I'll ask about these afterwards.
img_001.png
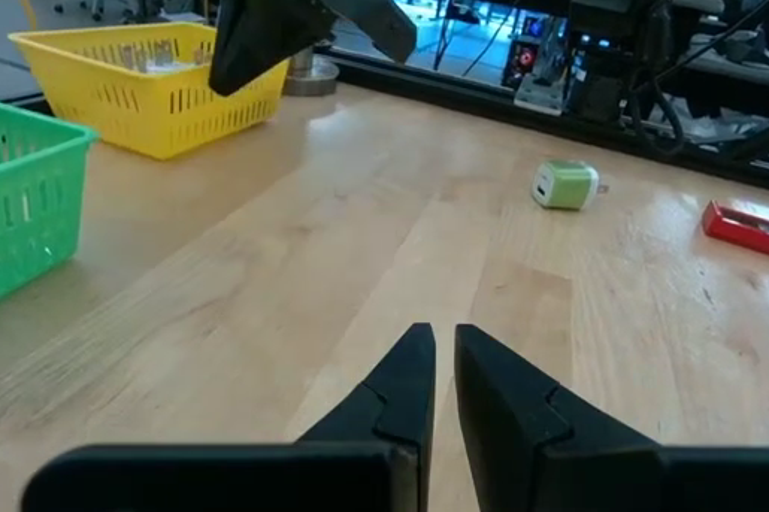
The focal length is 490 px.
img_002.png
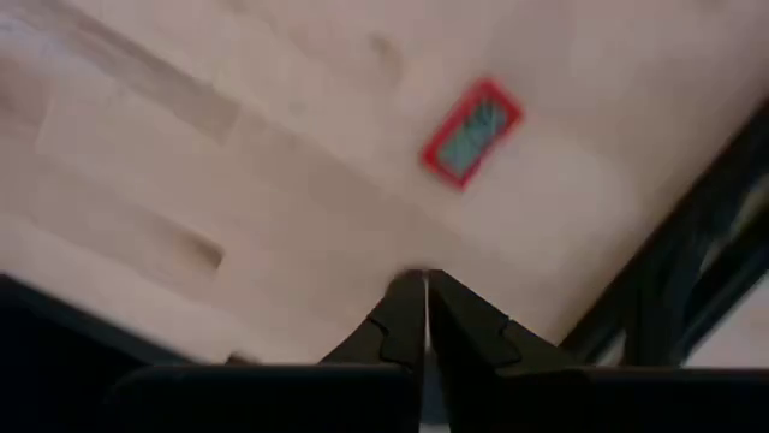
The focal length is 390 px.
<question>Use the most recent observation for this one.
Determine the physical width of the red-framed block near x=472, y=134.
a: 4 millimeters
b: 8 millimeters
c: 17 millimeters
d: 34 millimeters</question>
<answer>d</answer>
